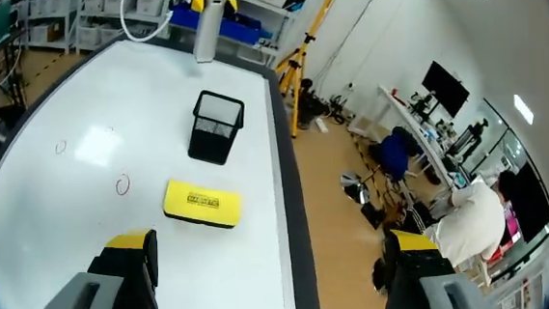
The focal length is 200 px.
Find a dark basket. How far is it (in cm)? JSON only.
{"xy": [218, 112], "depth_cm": 35.0}
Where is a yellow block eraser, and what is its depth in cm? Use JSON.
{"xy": [190, 203], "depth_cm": 25.8}
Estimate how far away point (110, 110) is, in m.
0.321
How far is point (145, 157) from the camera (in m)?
0.297
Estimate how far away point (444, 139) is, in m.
1.780
